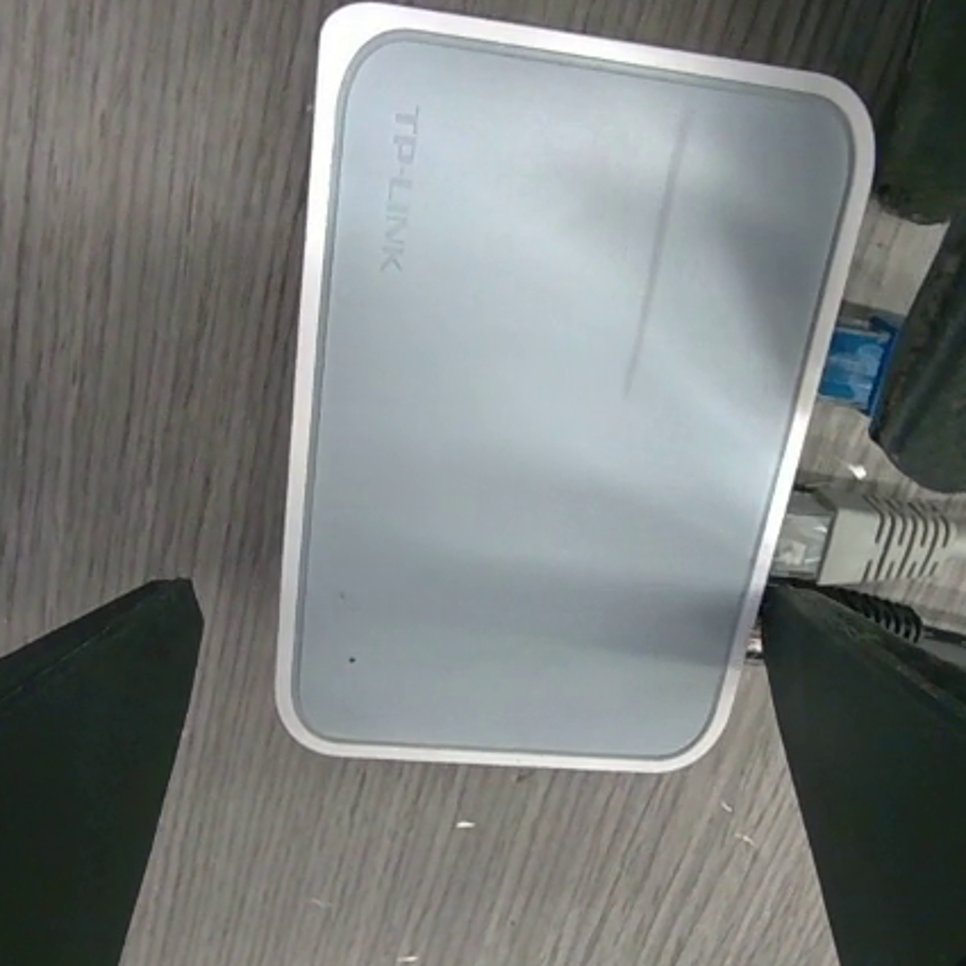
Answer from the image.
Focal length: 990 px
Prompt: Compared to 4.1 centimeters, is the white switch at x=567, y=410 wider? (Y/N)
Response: Y

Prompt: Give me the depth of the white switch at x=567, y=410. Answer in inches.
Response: ~5.1 inches

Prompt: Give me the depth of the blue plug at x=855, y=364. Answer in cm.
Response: ~14.0 centimeters

